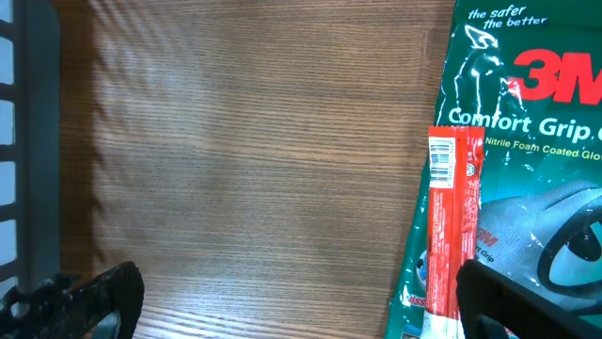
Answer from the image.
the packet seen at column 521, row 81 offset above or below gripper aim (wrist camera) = 40 millimetres up.
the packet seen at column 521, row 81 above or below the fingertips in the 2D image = Above.
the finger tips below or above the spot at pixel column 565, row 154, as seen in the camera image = Below.
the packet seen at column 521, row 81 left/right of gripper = Right.
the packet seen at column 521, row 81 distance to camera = 180 millimetres.
